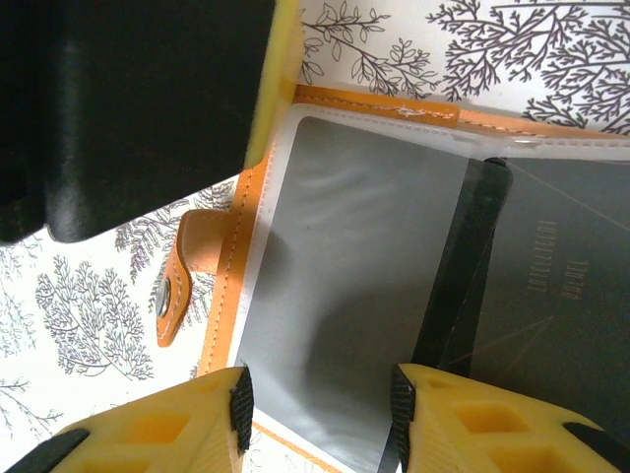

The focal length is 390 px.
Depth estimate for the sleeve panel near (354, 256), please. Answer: 3.8 in
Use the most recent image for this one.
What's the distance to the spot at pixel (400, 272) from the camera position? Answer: 3.6 in
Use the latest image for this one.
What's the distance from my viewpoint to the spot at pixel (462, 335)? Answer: 3.4 in
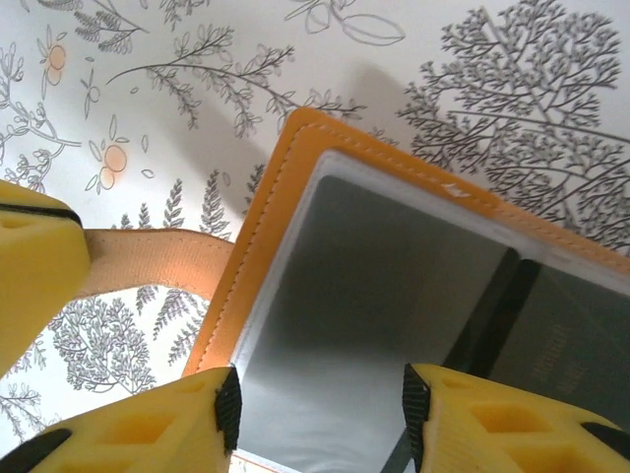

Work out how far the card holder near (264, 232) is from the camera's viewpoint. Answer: 4.1 in
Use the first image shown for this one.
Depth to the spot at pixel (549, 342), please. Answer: 3.1 in
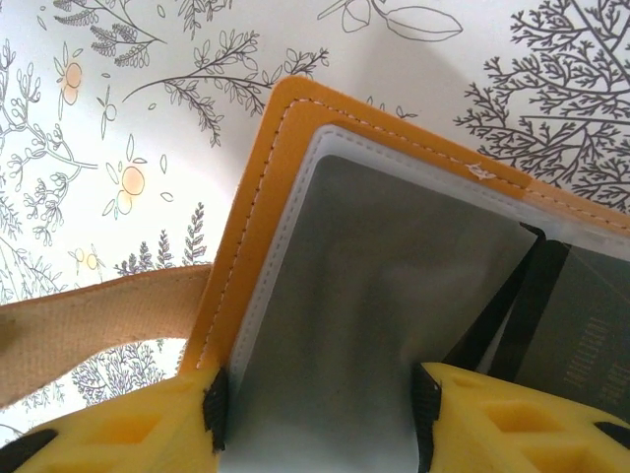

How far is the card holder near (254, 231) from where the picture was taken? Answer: 3.1 in
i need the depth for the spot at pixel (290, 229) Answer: 3.1 in
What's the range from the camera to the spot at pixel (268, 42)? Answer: 4.7 in
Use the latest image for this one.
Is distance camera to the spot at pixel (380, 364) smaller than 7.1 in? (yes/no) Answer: Yes
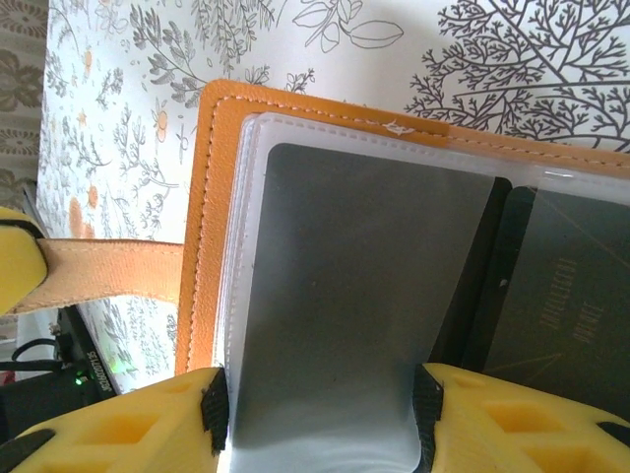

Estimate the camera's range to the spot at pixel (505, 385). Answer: 3.0 in
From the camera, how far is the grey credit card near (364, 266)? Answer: 3.2 in
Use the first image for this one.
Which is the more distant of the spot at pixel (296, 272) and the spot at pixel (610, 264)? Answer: The spot at pixel (296, 272)
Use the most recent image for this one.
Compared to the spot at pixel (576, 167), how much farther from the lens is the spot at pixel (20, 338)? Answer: 18.3 in
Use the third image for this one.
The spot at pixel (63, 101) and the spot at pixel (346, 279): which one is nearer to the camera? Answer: The spot at pixel (346, 279)
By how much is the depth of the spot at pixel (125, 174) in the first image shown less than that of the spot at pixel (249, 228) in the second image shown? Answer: 1.7 in
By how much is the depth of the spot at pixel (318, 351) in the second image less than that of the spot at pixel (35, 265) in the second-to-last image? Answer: 3.1 in
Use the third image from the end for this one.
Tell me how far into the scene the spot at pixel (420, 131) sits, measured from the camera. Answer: 4.5 in
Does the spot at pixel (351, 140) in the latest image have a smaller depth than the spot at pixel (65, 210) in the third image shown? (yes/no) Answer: Yes
